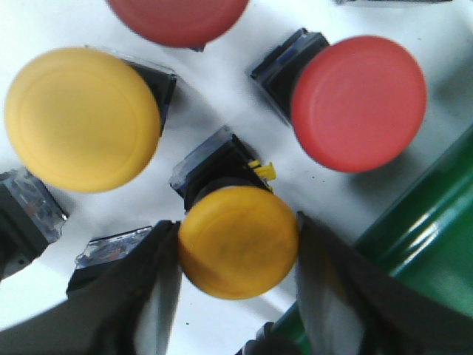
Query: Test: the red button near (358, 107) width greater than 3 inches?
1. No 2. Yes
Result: 1
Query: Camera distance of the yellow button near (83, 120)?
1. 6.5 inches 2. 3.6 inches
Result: 2
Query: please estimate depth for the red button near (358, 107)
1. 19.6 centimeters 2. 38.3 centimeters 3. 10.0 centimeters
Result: 3
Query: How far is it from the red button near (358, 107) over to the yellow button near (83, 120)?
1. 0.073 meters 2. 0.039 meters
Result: 1
